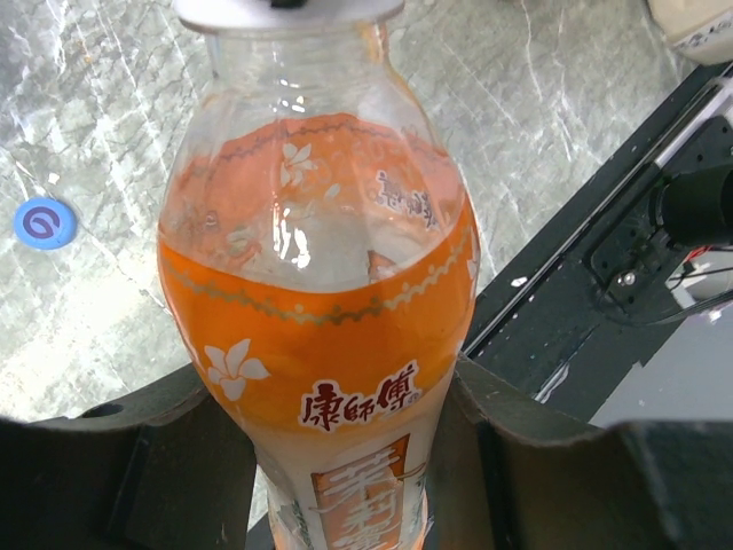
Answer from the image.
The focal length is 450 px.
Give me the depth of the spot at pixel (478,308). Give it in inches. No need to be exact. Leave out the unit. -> 14
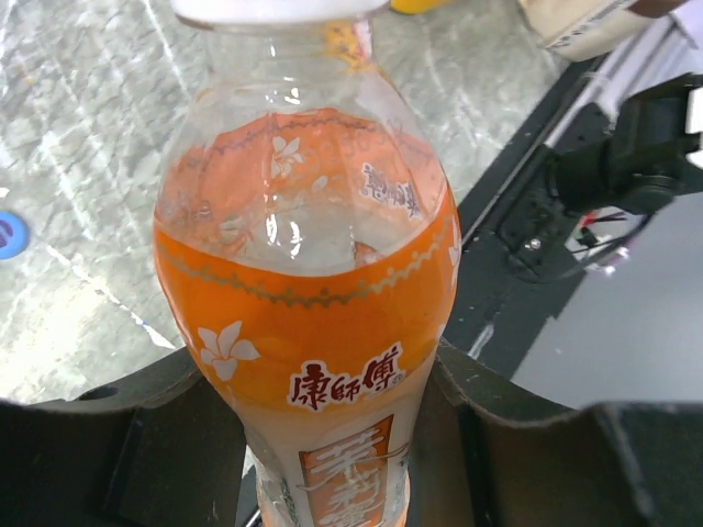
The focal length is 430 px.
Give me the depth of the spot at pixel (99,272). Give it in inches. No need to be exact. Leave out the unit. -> 12
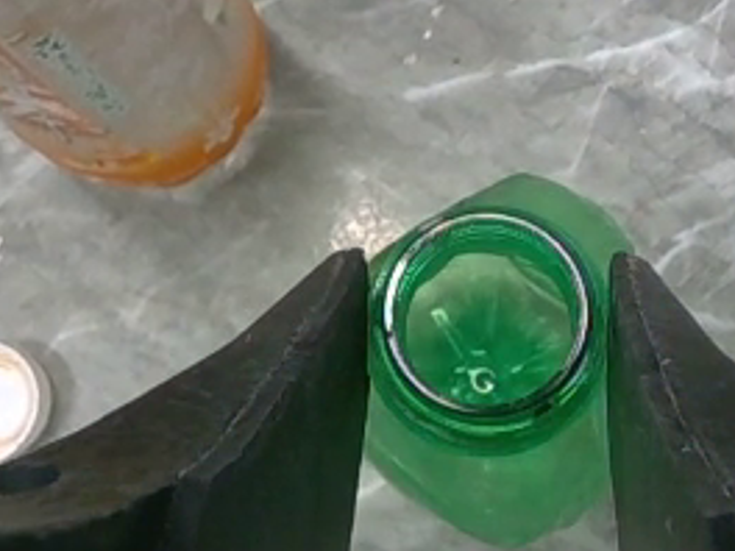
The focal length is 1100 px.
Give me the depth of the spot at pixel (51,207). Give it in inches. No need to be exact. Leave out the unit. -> 12
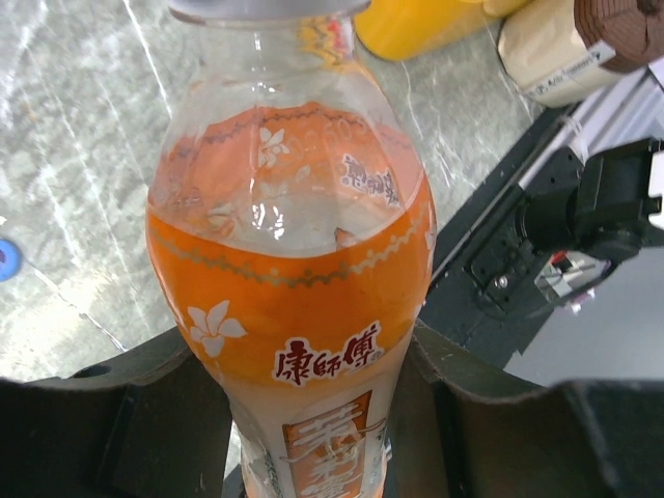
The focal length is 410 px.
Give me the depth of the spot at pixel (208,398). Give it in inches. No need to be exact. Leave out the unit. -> 4
